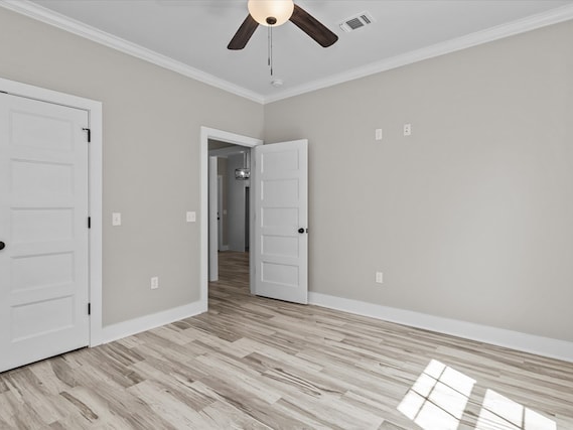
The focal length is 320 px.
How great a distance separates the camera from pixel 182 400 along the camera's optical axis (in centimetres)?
213

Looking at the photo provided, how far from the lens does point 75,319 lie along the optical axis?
9.40 ft

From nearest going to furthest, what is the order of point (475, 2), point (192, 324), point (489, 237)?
point (475, 2), point (489, 237), point (192, 324)

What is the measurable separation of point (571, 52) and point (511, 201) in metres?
1.26

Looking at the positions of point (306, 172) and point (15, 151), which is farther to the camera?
point (306, 172)

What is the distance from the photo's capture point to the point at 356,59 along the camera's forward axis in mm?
3437

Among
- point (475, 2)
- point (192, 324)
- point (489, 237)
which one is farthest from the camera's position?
point (192, 324)

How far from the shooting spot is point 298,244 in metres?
4.12

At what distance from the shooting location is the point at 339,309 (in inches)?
154

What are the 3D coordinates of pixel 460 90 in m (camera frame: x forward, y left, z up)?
(3.03, -1.67, 1.20)

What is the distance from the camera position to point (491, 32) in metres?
2.80

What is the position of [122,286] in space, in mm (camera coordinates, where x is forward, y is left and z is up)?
(3183, 1574, -688)

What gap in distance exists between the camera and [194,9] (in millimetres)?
2588

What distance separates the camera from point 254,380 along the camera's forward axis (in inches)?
92.8

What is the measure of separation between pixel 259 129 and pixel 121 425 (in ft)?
12.2

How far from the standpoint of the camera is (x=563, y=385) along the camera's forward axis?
2184mm

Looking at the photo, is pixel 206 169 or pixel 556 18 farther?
pixel 206 169

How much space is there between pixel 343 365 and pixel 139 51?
3.45 m

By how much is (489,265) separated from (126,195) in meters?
3.49

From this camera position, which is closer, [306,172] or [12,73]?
[12,73]

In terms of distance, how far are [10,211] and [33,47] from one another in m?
1.31

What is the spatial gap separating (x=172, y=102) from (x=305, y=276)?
8.33ft

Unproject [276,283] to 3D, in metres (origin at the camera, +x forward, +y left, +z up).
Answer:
(4.33, 0.13, -0.91)
